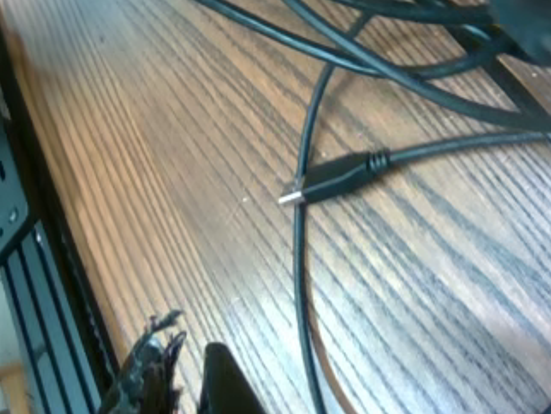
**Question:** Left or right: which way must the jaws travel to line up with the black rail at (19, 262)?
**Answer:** left

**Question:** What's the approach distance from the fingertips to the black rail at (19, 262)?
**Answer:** 22.5cm

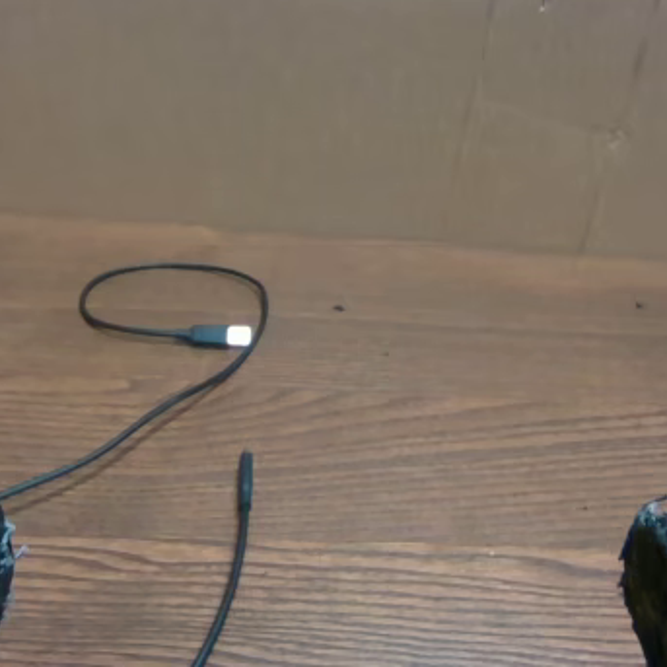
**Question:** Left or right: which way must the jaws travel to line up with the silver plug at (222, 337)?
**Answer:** left

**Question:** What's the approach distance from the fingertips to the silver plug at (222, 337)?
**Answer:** 31.4cm

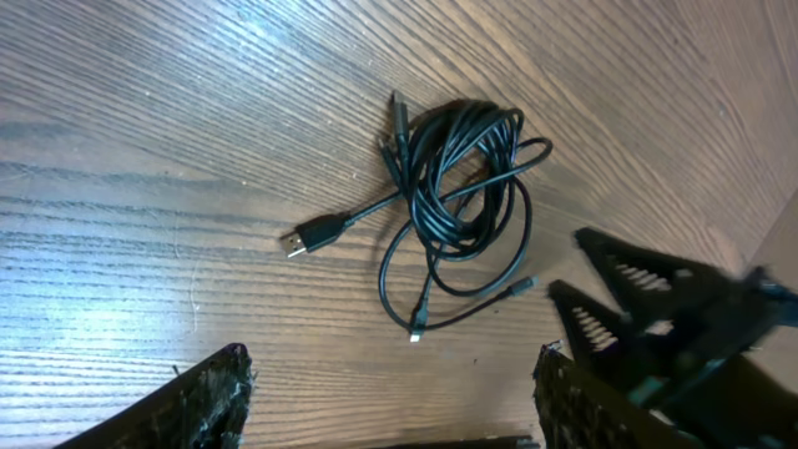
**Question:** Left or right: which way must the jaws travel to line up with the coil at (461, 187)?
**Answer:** right

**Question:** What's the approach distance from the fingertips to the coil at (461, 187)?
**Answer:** 21.1cm

